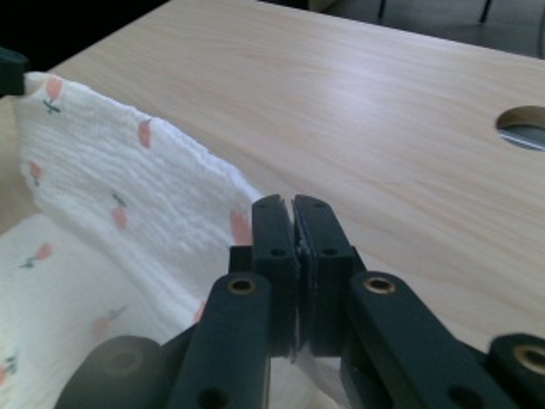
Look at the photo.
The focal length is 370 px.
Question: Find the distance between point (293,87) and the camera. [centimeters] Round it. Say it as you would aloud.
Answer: Thirty-seven centimetres.

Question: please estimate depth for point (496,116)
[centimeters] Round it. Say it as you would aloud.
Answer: Twenty-nine centimetres.

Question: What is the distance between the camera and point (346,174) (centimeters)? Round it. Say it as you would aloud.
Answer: Twenty-eight centimetres.

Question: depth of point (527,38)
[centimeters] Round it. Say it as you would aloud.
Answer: One hundred forty-three centimetres.

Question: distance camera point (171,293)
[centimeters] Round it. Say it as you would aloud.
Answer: Twenty-two centimetres.

